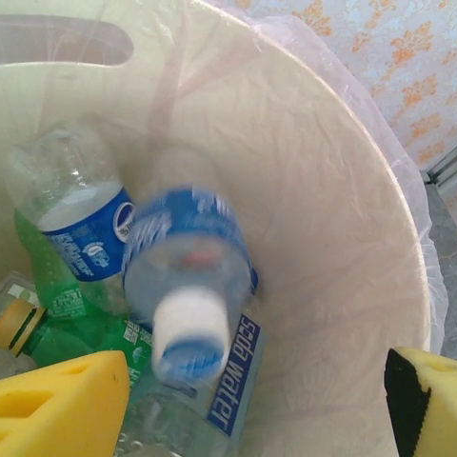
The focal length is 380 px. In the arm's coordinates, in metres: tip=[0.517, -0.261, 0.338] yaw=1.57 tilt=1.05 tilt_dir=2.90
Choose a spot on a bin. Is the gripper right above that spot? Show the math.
Bin: pixel (325, 186)
Spot straight below the gripper: (176, 409)
Offset right in the picture ~ 0.066 m
Offset up in the picture ~ 0.115 m
Picture right, in the arm's axes = (cos(yaw), sin(yaw)) = (cos(1.57), sin(1.57)) = (0.001, 1.000)
Picture up, in the arm's axes = (-sin(yaw), cos(yaw)) = (-1.000, 0.001)
Move = offset right * picture right + offset up * picture up = 0.066 * (0.001, 1.000) + 0.115 * (-1.000, 0.001) = (-0.115, 0.066) m
Goal = tip + move = (0.517, -0.261) + (-0.115, 0.066) = (0.402, -0.195) m
Distance to move = sqrt((-0.115)**2 + 0.066**2) = 0.133 m
Lined up (within 0.02 m)? 0.133 >= 0.02, so no
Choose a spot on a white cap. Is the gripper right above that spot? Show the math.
White cap: pixel (191, 338)
Spot straight below the gripper: (176, 409)
Offset right in the picture ~ -0.002 m
Offset up in the picture ~ 0.025 m
Picture right, in the arm's axes = (cos(yaw), sin(yaw)) = (cos(1.57), sin(1.57)) = (0.001, 1.000)
Picture up, in the arm's axes = (-sin(yaw), cos(yaw)) = (-1.000, 0.001)
Move = offset right * picture right + offset up * picture up = -0.002 * (0.001, 1.000) + 0.025 * (-1.000, 0.001) = (-0.025, -0.002) m
Goal = tip + move = (0.517, -0.261) + (-0.025, -0.002) = (0.492, -0.263) m
Distance to move = sqrt((-0.025)**2 + (-0.002)**2) = 0.025 m
Lined up (within 0.02 m)? 0.025 >= 0.02, so no
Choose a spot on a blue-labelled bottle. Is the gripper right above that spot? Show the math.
Blue-labelled bottle: pixel (65, 185)
Spot straight below the gripper: (176, 409)
Offset right in the picture ~ -0.077 m
Offset up in the picture ~ 0.121 m
Picture right, in the arm's axes = (cos(yaw), sin(yaw)) = (cos(1.57), sin(1.57)) = (0.001, 1.000)
Picture up, in the arm's axes = (-sin(yaw), cos(yaw)) = (-1.000, 0.001)
Move = offset right * picture right + offset up * picture up = -0.077 * (0.001, 1.000) + 0.121 * (-1.000, 0.001) = (-0.121, -0.077) m
Goal = tip + move = (0.517, -0.261) + (-0.121, -0.077) = (0.396, -0.338) m
Distance to move = sqrt((-0.121)**2 + (-0.077)**2) = 0.143 m
Lined up (within 0.02 m)? 0.143 >= 0.02, so no
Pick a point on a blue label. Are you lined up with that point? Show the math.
Blue label: pixel (89, 245)
Spot straight below the gripper: (176, 409)
Offset right in the picture ~ -0.056 m
Offset up in the picture ~ 0.089 m
Picture right, in the arm's axes = (cos(yaw), sin(yaw)) = (cos(1.57), sin(1.57)) = (0.001, 1.000)
Picture up, in the arm's axes = (-sin(yaw), cos(yaw)) = (-1.000, 0.001)
Move = offset right * picture right + offset up * picture up = -0.056 * (0.001, 1.000) + 0.089 * (-1.000, 0.001) = (-0.089, -0.056) m
Goal = tip + move = (0.517, -0.261) + (-0.089, -0.056) = (0.428, -0.317) m
Distance to move = sqrt((-0.089)**2 + (-0.056)**2) = 0.105 m
Lined up (within 0.02 m)? 0.105 >= 0.02, so no
